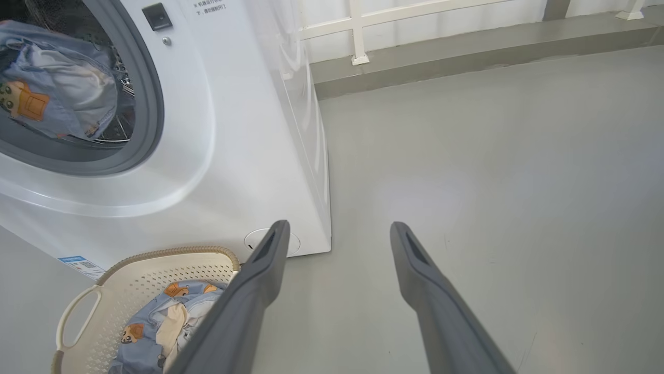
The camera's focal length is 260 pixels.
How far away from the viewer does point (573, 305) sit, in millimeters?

It's 381 millimeters away.

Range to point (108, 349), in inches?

16.6 inches or so.

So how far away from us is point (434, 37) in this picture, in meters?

Its depth is about 1.112 meters.

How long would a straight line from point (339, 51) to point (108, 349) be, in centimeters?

approx 114.8 centimeters

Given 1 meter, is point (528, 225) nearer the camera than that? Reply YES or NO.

YES

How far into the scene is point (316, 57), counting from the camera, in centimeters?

About 109.2 centimeters from the camera.

